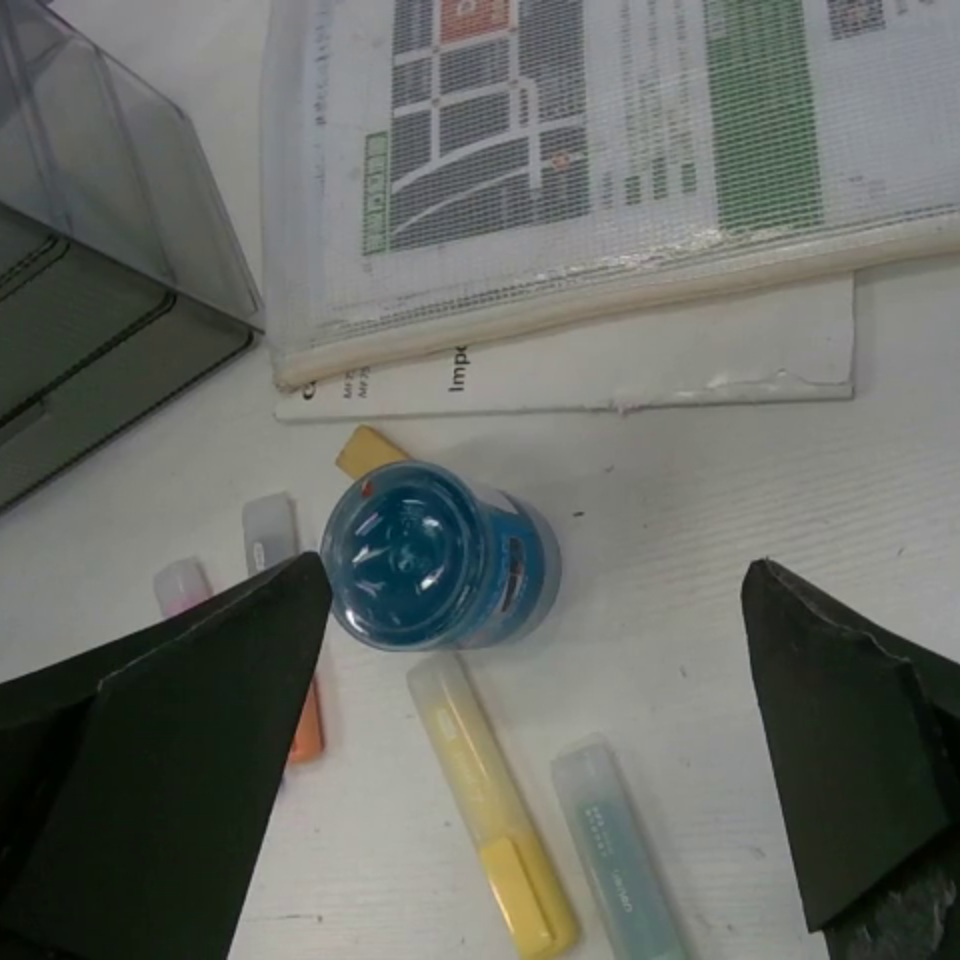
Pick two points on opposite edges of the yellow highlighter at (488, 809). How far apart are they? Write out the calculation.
Actual span: about 2.5 cm
Opposite edges: (462, 820), (521, 796)
Span in pixels = sqrt((521 - 462)^2 + (820 - 796)^2) = 64 px
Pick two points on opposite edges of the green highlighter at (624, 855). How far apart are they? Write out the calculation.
Actual span: about 2.5 cm
Opposite edges: (585, 870), (649, 847)
Span in pixels = sqrt((649 - 585)^2 + (870 - 847)^2) = 68 px
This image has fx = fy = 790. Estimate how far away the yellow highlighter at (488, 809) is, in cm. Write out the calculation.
Depth = focal length * actual span / span in pixels = 790 * 2.5 / 64 = 30.9 cm
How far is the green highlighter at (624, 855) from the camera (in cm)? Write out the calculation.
Depth = focal length * actual span / span in pixels = 790 * 2.5 / 68 = 29.0 cm
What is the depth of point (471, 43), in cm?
37.4
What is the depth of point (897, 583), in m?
0.27
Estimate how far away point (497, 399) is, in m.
0.34
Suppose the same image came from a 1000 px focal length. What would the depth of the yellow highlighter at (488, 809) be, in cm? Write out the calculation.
Depth = focal length * actual span / span in pixels = 1000 * 2.5 / 64 = 39.1 cm
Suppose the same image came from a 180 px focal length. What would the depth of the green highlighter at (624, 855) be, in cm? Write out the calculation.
Depth = focal length * actual span / span in pixels = 180 * 2.5 / 68 = 6.6 cm
